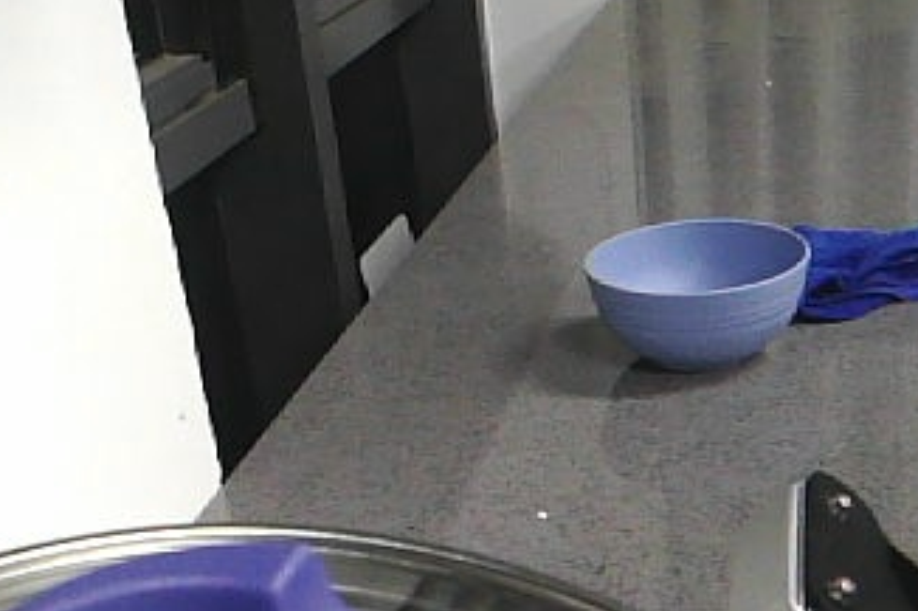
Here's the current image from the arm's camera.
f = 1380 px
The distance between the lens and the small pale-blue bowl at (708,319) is 89.9 cm.
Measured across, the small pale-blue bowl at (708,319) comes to 13.1 cm.
